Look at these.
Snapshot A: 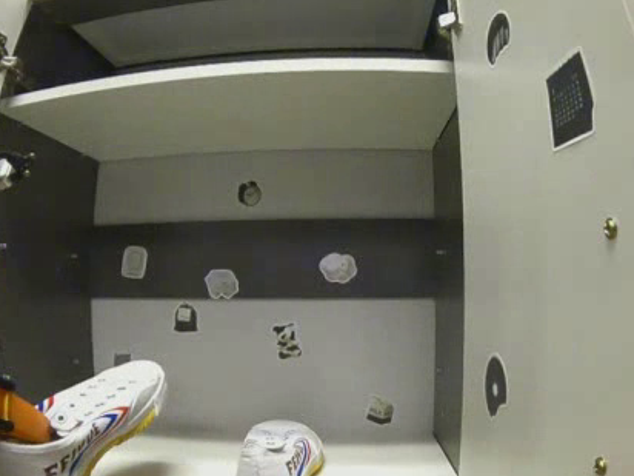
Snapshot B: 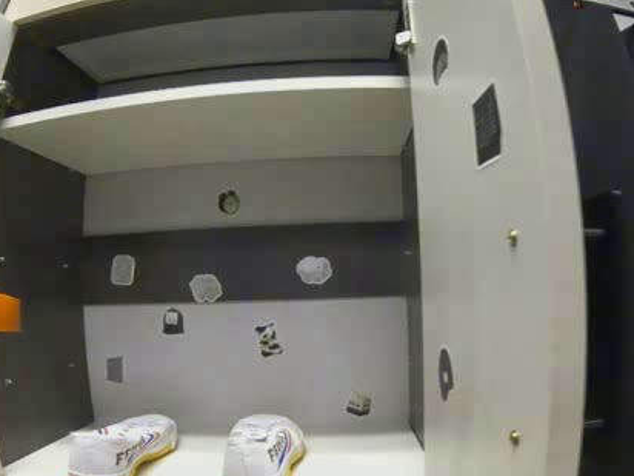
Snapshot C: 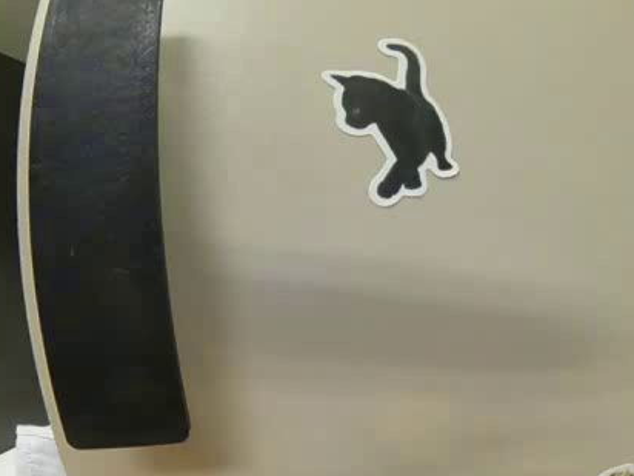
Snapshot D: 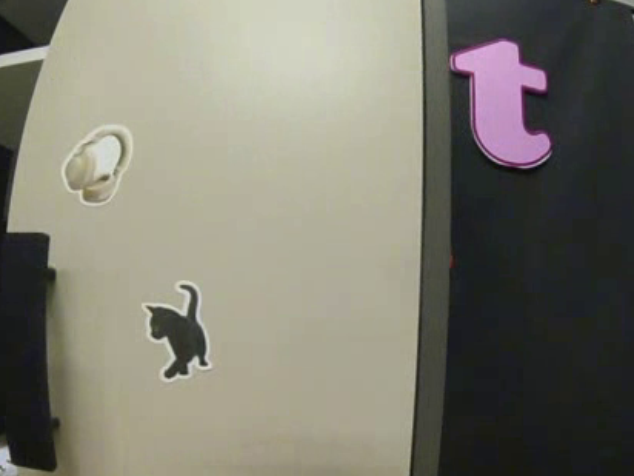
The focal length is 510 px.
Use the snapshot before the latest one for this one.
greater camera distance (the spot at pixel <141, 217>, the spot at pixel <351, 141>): The spot at pixel <351, 141>.
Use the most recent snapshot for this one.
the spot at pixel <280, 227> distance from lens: 38.7 cm.
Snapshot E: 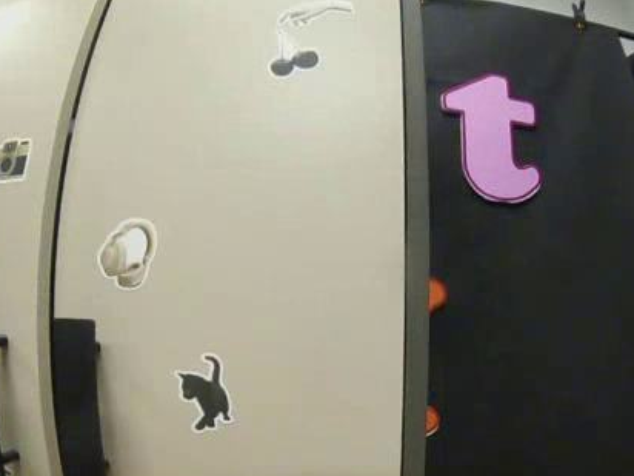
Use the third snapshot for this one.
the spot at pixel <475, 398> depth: 15.8 cm.
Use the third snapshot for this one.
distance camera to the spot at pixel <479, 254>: 16.2 cm.
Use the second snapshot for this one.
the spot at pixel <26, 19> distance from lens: 48.6 cm.
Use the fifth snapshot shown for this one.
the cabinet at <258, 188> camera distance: 47.9 cm.
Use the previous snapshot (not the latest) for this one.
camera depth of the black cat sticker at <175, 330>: 36.9 cm.
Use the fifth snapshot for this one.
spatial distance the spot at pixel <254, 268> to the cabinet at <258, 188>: 9.0 cm.
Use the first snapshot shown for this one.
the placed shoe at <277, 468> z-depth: 36.6 cm.
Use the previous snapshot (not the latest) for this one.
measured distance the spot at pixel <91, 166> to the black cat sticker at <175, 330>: 17.3 cm.
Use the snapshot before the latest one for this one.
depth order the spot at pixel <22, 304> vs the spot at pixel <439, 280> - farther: The spot at pixel <439, 280>.
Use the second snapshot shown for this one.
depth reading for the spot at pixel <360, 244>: 71.4 cm.
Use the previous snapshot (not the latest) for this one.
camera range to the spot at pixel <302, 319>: 37.7 cm.
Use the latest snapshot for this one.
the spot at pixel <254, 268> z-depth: 46.3 cm.
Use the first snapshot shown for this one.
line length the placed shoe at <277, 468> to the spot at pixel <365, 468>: 16.0 cm.
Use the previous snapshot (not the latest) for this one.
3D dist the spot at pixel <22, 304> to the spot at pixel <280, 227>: 21.2 cm.
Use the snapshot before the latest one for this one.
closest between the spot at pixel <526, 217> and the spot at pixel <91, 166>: The spot at pixel <91, 166>.
